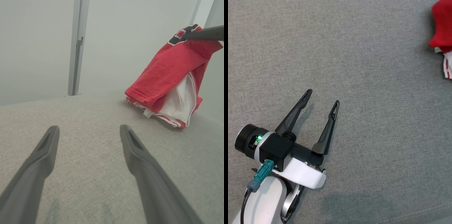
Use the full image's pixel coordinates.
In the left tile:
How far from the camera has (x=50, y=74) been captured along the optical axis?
603 millimetres

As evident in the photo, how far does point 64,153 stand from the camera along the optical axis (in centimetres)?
18.4

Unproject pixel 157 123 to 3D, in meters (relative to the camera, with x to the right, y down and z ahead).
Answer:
(0.092, 0.024, 0.327)

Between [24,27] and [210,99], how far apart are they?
124.3cm

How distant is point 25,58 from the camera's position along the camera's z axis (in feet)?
1.67

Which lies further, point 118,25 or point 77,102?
point 118,25

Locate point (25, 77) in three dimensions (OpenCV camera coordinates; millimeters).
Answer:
(-318, -131, 532)

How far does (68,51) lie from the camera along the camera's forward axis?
2.048ft

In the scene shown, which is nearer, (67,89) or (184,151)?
(184,151)

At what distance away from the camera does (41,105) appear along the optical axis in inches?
11.86

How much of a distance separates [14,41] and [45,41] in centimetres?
11.0

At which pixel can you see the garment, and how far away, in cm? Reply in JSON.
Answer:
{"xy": [166, 78], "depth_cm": 32.7}

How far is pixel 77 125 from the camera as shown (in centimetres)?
25.2

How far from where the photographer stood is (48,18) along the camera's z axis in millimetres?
519

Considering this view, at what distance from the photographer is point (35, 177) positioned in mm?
62

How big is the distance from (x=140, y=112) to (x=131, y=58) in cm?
64.5

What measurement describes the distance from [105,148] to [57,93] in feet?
1.72

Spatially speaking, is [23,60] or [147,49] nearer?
[23,60]
